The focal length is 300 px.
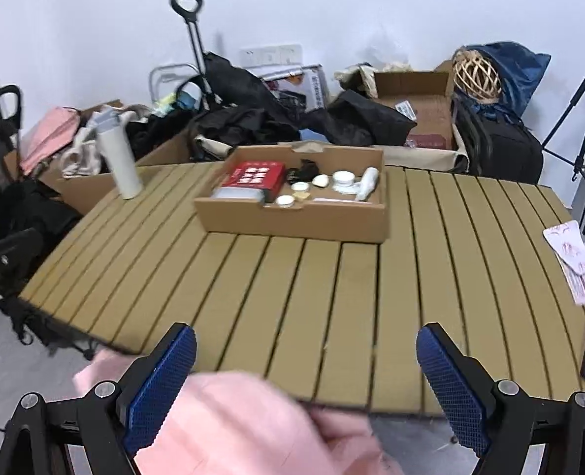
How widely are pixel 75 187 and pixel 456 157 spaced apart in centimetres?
119.2

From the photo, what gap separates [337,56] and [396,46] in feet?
0.732

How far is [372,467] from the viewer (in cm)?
23.8

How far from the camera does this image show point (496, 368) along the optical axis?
10.80 inches

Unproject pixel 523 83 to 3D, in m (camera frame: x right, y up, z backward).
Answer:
(0.741, 0.508, -0.675)

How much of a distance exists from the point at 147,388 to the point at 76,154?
109.2cm

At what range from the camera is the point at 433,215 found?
19.68 inches

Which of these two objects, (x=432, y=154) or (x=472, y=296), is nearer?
(x=472, y=296)

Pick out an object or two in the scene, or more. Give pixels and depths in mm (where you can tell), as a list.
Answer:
- printed paper sheet (580, 265)
- desk (312, 292): 402 mm
- open cardboard box (292, 216): 459 mm
- tall white bottle (118, 162): 611 mm

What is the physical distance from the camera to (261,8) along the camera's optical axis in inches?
35.99

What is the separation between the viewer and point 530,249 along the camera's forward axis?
405 mm

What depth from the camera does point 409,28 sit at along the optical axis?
0.825 metres

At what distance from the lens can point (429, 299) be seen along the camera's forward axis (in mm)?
369

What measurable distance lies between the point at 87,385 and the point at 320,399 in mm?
302

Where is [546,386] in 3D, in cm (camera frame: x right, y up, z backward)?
(30.5, -18.1, -23.4)

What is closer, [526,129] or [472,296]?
[472,296]

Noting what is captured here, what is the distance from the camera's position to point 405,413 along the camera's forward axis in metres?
0.263

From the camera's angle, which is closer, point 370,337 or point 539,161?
point 370,337
